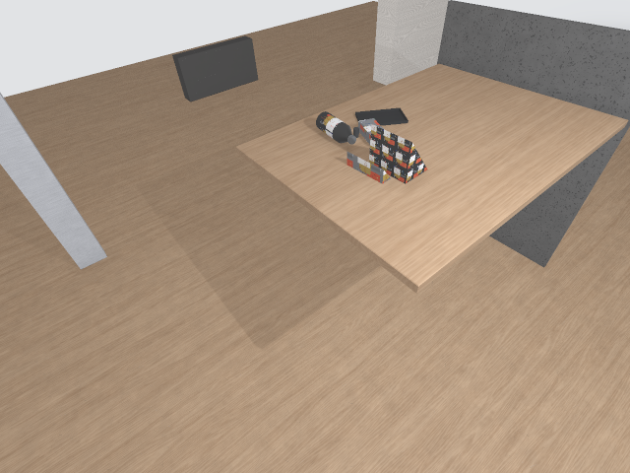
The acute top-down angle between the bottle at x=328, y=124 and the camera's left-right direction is 58 deg.
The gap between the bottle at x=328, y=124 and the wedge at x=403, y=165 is 0.103 meters.
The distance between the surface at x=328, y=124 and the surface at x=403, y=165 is 0.353 meters.
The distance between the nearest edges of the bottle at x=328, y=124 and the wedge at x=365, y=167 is 0.068 meters.
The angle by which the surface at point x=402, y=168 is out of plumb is 1 deg.
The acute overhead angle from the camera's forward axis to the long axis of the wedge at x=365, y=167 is 39 deg.
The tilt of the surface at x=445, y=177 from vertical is 90 deg.
